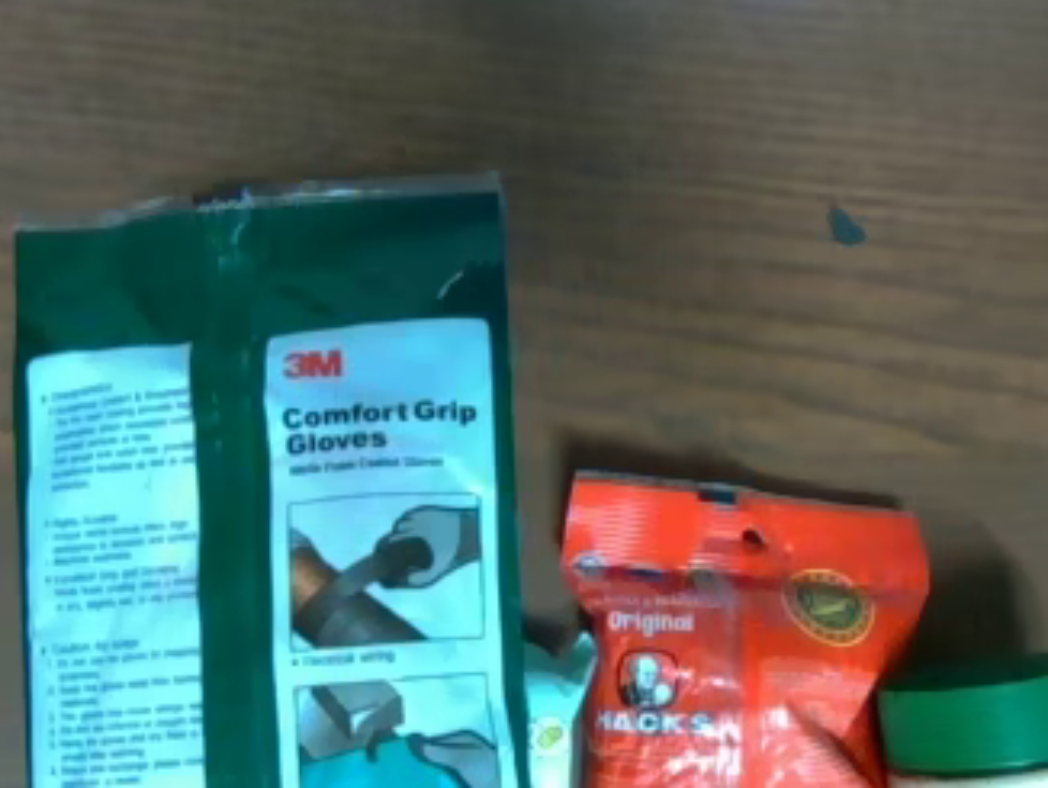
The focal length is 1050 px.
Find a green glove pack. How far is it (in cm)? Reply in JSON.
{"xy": [265, 339], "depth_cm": 28.1}
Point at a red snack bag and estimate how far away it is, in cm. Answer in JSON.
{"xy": [750, 593], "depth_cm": 30.2}
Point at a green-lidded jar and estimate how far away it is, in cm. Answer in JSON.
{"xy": [1001, 725], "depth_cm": 28.2}
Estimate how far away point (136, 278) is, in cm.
29.0
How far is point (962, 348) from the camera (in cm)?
35.7
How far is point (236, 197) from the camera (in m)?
0.310
